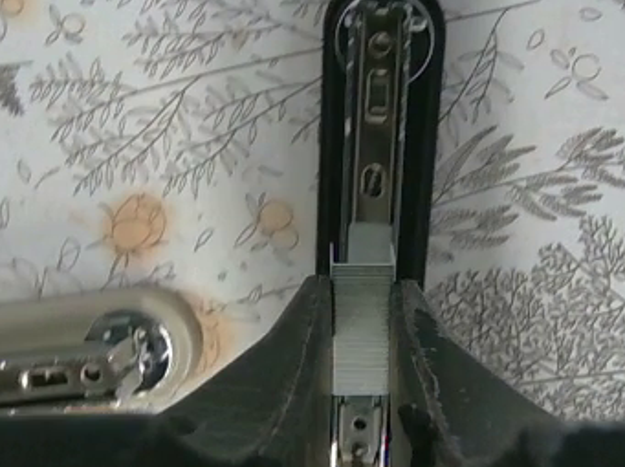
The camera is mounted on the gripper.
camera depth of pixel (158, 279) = 0.24 meters
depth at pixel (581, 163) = 0.22 meters
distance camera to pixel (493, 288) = 0.23 meters
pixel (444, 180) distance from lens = 0.22 meters
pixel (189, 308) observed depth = 0.24 meters
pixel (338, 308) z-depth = 0.16 meters
